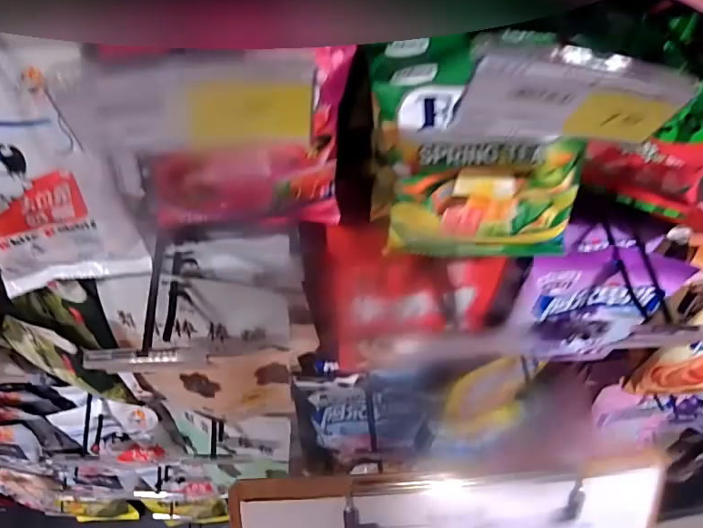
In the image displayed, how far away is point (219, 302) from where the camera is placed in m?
0.413

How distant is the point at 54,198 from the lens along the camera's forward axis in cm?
29.7

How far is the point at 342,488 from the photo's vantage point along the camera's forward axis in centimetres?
24.0

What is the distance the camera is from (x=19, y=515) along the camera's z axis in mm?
1177

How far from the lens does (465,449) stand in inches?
35.69

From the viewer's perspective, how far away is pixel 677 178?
31.2 cm

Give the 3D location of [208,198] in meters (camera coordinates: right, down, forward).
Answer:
(-0.077, -0.037, 0.301)

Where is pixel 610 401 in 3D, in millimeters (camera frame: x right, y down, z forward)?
(342, 167, 661)

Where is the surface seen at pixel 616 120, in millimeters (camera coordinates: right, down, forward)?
(95, -54, 182)

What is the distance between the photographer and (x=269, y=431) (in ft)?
2.060

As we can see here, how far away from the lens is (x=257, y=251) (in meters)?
0.455

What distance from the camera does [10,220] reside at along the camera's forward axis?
0.300 m
